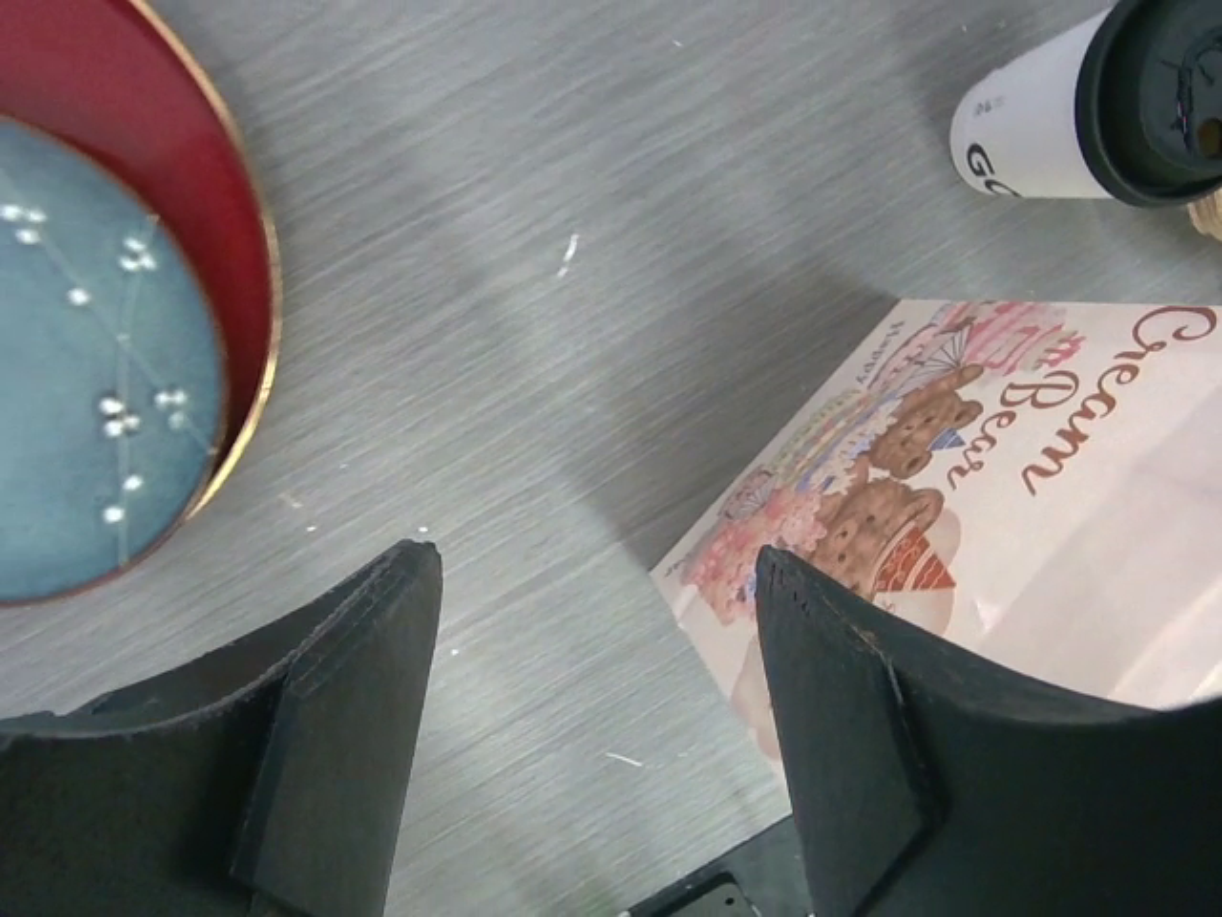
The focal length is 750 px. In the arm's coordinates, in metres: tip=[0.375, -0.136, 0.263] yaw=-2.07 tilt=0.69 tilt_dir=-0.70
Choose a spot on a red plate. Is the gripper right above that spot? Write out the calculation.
Red plate: at (96, 71)
Where the gripper would land: (519, 400)
Gap right in the picture ≈ -0.177 m
Gap up in the picture ≈ 0.145 m
Picture right, in the arm's axes = (cos(yaw), sin(yaw)) = (cos(-2.07), sin(-2.07)) = (-0.479, -0.878)
Picture up, in the arm's axes = (-sin(yaw), cos(yaw)) = (0.878, -0.479)
Move = gap right × picture right + gap up × picture up = -0.177 × (-0.479, -0.878) + 0.145 × (0.878, -0.479) = (0.212, 0.086) m
New position = tip + move = (0.375, -0.136) + (0.212, 0.086) = (0.587, -0.050) m
Length of the move = √(0.212² + 0.086²) = 0.229 m
Lined up (within 0.02 m)? 0.229 ≥ 0.02, so no
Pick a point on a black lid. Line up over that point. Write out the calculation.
Black lid: at (1152, 67)
Where the gripper would land: (519, 400)
Gap right in the picture ≈ 0.227 m
Gap up in the picture ≈ 0.136 m
Picture right, in the arm's axes = (cos(yaw), sin(yaw)) = (cos(-2.07), sin(-2.07)) = (-0.479, -0.878)
Picture up, in the arm's axes = (-sin(yaw), cos(yaw)) = (0.878, -0.479)
Move = gap right × picture right + gap up × picture up = 0.227 × (-0.479, -0.878) + 0.136 × (0.878, -0.479) = (0.011, -0.264) m
New position = tip + move = (0.375, -0.136) + (0.011, -0.264) = (0.386, -0.400) m
Length of the move = √(0.011² + (-0.264)²) = 0.264 m
Lined up already (within 0.02 m)? 0.264 ≥ 0.02, so no
